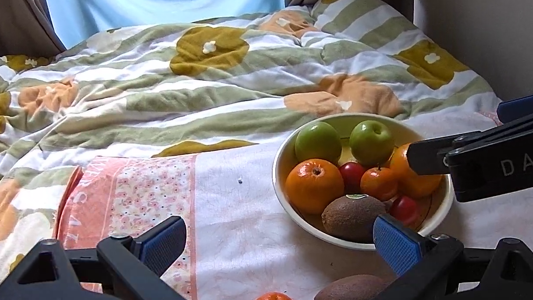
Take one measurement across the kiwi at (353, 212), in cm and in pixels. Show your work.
True size ≈ 4.4 cm
Endpoints: (345, 239), (359, 194)
Size in pixels = √((359 - 345)² + (239 - 194)²) = 47 px
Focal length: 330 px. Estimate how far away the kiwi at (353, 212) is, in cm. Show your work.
Distance from the camera = focal length × true size / size in pixels = 330 × 4.4 / 47 = 30.9 cm
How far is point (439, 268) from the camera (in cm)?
7.8
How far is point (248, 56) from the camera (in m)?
0.911
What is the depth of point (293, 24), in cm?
116.7
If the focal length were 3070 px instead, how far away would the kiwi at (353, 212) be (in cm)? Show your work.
Distance from the camera = focal length × true size / size in pixels = 3070 × 4.4 / 47 = 287.4 cm
